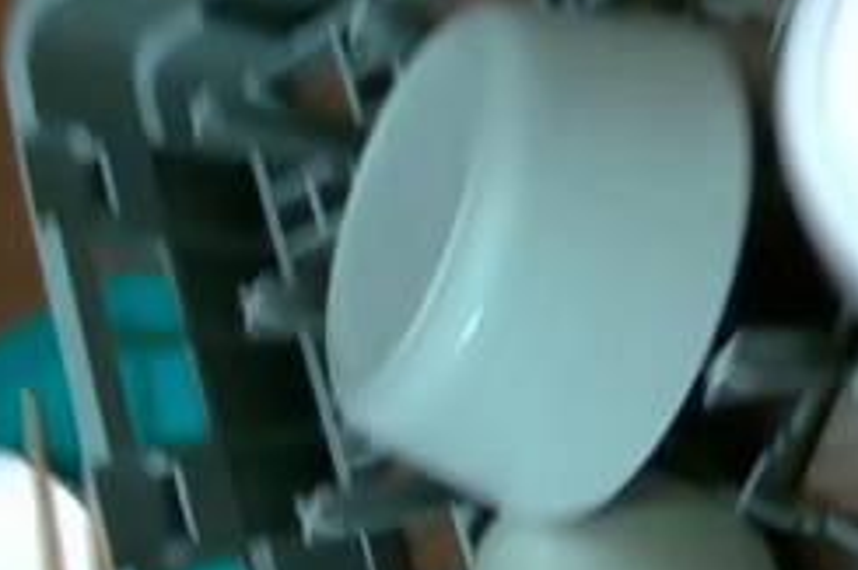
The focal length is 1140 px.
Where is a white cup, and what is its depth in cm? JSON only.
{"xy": [548, 187], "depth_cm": 20.4}
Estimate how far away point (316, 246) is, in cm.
36.5
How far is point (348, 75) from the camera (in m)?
0.359
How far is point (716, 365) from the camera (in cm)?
21.1
